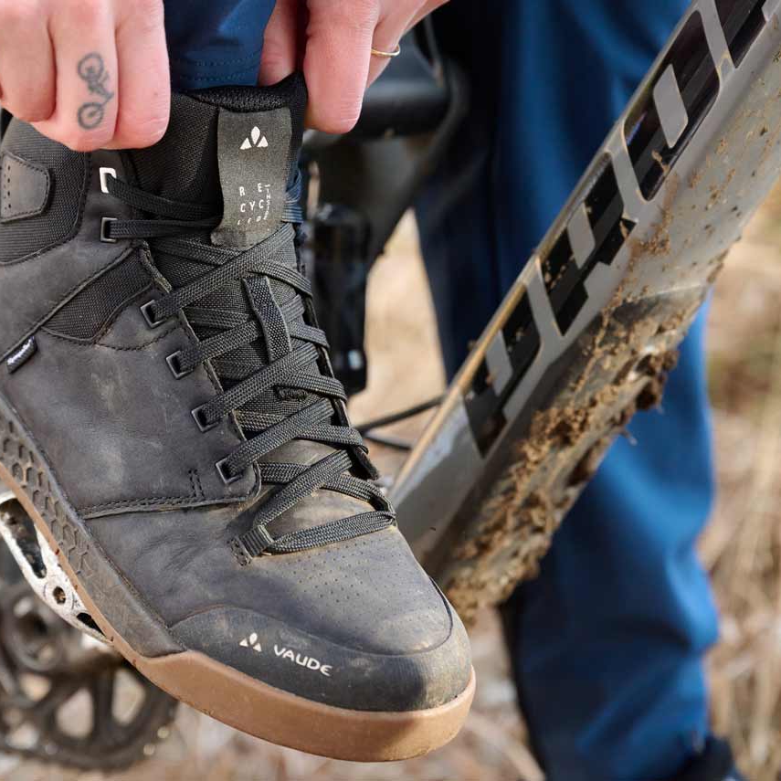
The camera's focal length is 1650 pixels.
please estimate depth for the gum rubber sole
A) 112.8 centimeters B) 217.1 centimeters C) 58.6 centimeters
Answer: C
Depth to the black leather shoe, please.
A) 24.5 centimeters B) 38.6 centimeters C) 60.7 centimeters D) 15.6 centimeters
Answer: C
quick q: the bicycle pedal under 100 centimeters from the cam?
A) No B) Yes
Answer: B
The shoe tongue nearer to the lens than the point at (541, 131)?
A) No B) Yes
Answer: B
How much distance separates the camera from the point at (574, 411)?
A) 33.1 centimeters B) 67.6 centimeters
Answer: B
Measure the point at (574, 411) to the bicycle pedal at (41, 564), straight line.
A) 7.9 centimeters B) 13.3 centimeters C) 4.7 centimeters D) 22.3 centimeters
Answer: D
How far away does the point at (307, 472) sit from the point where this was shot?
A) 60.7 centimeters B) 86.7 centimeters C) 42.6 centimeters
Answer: A
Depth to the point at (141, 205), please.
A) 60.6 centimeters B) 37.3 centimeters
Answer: A
